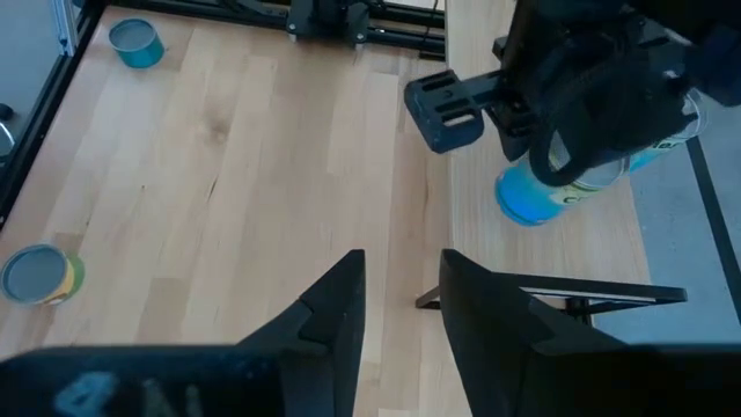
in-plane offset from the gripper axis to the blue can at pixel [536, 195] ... right 135 mm and down 50 mm
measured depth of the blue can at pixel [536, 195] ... 325 mm
